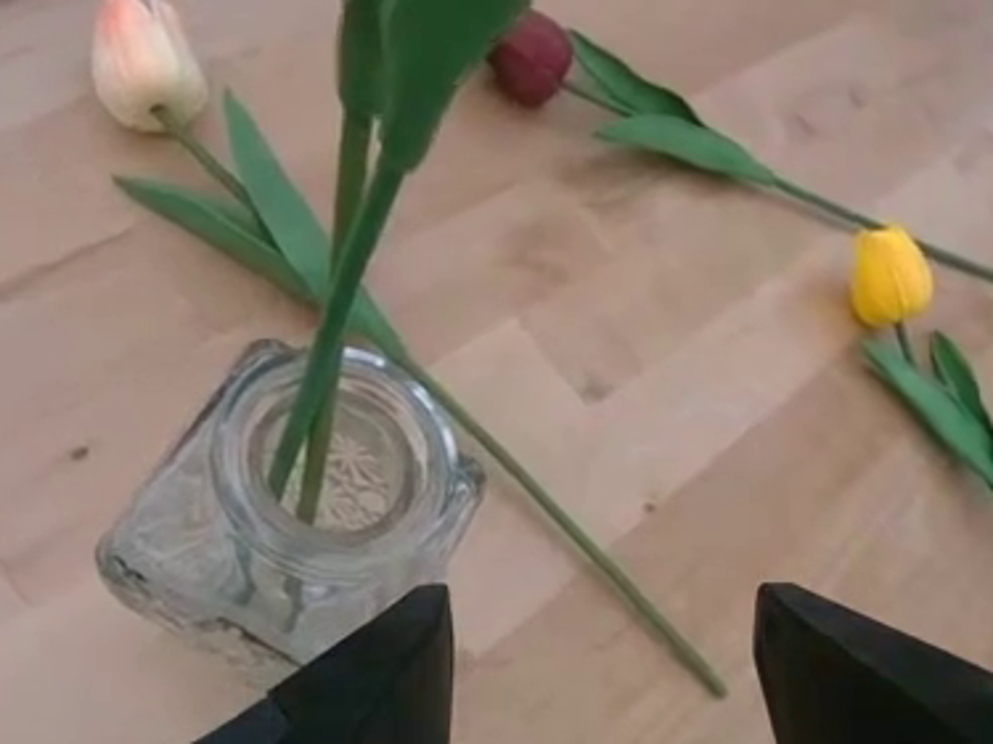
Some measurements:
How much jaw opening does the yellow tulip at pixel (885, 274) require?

34 mm

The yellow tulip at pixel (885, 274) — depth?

385 mm

